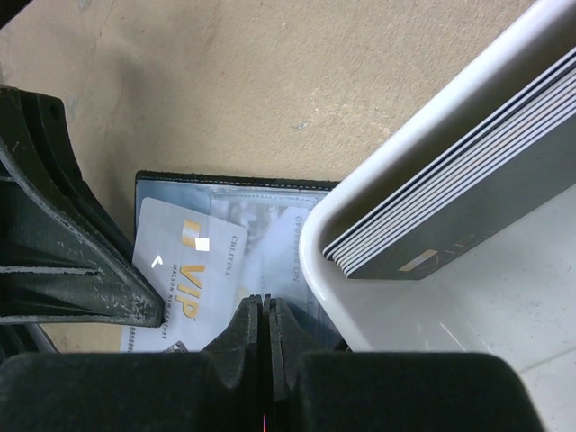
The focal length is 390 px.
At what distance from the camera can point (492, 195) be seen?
0.307 feet

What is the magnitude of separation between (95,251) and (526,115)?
164 millimetres

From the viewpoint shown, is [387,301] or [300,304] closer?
[387,301]

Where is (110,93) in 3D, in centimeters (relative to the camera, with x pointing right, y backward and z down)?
(-11.2, -24.1, -7.8)

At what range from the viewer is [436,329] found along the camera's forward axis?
119 millimetres

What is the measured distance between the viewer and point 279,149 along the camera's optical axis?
17.5 cm

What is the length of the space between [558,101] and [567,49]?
0.035 ft

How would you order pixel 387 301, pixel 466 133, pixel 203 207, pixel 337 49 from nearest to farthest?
pixel 466 133
pixel 387 301
pixel 337 49
pixel 203 207

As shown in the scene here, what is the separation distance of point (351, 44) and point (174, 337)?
15.4 cm

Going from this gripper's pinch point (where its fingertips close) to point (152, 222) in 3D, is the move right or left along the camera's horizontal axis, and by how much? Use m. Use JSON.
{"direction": "left", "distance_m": 0.062}

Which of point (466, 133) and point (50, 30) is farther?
point (50, 30)

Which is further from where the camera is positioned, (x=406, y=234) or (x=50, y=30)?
(x=50, y=30)

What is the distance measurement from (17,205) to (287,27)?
5.57 inches

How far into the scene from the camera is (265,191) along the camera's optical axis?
0.533ft

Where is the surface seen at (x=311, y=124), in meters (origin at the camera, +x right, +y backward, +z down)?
(0.010, -0.166, -0.038)

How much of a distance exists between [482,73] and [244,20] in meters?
0.136

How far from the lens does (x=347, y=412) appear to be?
0.031 metres

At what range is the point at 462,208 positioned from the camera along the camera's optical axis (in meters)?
0.092

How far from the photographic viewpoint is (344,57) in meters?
0.157

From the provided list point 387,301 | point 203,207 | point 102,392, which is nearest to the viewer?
point 102,392

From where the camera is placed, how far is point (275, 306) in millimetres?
132

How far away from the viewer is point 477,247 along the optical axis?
5.27 inches

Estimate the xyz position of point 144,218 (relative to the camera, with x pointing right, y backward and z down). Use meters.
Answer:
(-0.077, -0.205, 0.001)

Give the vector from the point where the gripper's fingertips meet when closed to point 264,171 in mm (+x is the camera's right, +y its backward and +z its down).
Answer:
(-2, -35, -58)

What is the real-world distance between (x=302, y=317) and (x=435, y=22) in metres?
0.116

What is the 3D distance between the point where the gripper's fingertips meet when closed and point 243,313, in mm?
24

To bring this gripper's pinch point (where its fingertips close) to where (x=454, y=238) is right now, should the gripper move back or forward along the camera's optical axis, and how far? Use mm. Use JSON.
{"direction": "back", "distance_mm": 35}
